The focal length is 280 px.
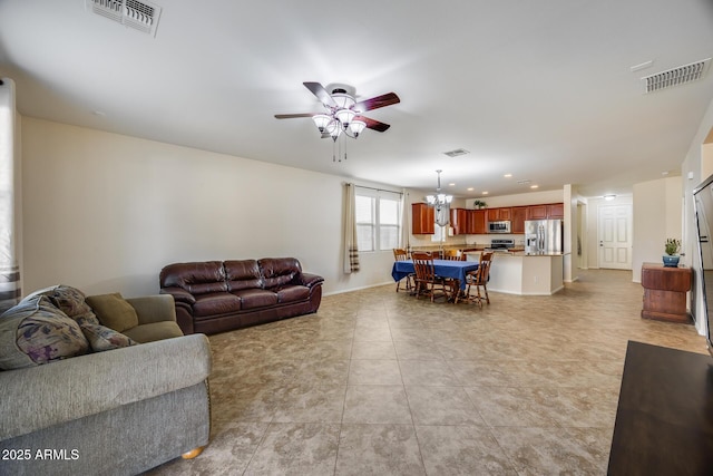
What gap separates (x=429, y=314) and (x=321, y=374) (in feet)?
7.99

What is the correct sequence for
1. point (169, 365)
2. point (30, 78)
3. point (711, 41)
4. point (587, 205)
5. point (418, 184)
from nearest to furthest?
point (169, 365)
point (711, 41)
point (30, 78)
point (418, 184)
point (587, 205)

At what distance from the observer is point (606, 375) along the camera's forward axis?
8.24ft

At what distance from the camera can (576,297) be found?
18.8ft

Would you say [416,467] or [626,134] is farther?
[626,134]

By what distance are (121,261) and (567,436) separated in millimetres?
5000

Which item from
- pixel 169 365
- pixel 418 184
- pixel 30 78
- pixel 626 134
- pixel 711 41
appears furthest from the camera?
pixel 418 184

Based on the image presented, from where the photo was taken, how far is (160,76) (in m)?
2.37

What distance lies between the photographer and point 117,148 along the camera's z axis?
147 inches

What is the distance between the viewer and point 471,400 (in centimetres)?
216

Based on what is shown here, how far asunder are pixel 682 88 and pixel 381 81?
270 cm

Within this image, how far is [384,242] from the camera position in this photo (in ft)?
24.3

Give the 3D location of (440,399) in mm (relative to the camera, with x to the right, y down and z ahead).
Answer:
(658, 1265, 2178)

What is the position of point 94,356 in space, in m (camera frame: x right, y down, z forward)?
(-1.33, 0.60, 1.41)

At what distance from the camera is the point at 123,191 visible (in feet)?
12.3

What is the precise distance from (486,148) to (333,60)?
117 inches

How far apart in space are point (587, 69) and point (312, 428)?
3.41 m

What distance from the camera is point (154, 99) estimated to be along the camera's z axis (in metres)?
2.77

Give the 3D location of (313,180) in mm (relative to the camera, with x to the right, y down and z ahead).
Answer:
(-895, -1209, 5805)

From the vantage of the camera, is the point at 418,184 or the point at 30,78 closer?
the point at 30,78

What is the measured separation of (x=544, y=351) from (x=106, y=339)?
151 inches

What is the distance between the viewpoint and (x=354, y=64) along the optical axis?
7.08ft
